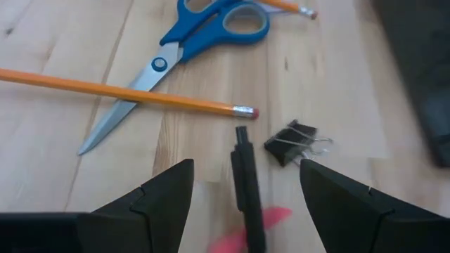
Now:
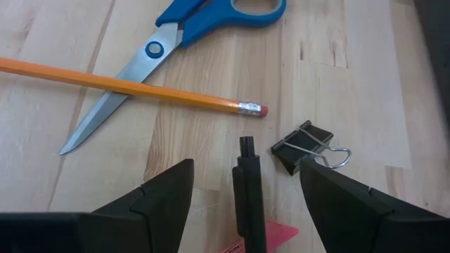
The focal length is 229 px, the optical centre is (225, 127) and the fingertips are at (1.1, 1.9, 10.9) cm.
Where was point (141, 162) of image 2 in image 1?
[149, 160]
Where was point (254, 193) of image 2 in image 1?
[250, 173]
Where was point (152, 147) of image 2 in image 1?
[159, 147]
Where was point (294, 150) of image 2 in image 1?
[284, 143]
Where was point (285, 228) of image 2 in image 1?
[279, 208]
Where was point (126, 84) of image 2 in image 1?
[135, 93]
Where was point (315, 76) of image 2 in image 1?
[299, 83]
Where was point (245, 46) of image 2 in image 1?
[237, 60]
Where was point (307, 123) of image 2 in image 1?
[294, 121]
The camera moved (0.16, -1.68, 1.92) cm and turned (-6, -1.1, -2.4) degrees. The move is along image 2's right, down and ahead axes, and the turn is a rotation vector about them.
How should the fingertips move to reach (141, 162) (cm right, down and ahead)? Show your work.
Match in image 1: (149, 160)
Lens distortion: small
Without the rotation = (149, 160) rotated by (6, 1.1, 2.4) degrees = (154, 133)
Disparity in y = 133 - 162 = -29 px
Pixels from centre = 133 - 127 = 6 px
Depth = (focal length · move down - pixels from centre · move ahead) / disparity = (229 · (-1.68) - 6 · 1.92) / (-29) = (-384.72 - 11.52) / (-29) = -396.24 / (-29) = 13.7 cm
Right of the camera = (x - centre x) · depth / focal length = (141 - 225) · 13.7 / 229 = -5.0 cm
Down from the camera = (y - centre y) · depth / focal length = (162 - 127) · 13.7 / 229 = 2.1 cm
Offset = (right, down, depth) - fingertips = (-5.0, 2.1, 13.7) - (1.1, 1.9, 10.9) = (-6.1, 0.2, 2.8) cm
Would closing now pinch that exact spot? no
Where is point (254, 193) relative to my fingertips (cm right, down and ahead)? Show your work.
Match in image 1: (250, 173)
Lens distortion: small
Without the rotation = (250, 173) rotated by (6, 1.1, 2.4) degrees = (253, 150)
Disparity in y = 150 - 193 = -43 px
Pixels from centre = 150 - 127 = 23 px
Depth = (focal length · move down - pixels from centre · move ahead) / disparity = (229 · (-1.68) - 23 · 1.92) / (-43) = (-384.72 - 44.16) / (-43) = -428.88 / (-43) = 10.0 cm
Right of the camera = (x - centre x) · depth / focal length = (254 - 225) · 10.0 / 229 = 1.3 cm
Down from the camera = (y - centre y) · depth / focal length = (193 - 127) · 10.0 / 229 = 2.9 cm
Offset = (right, down, depth) - fingertips = (1.3, 2.9, 10.0) - (1.1, 1.9, 10.9) = (0.2, 1.0, -0.9) cm
Would closing now pinch that exact spot? yes
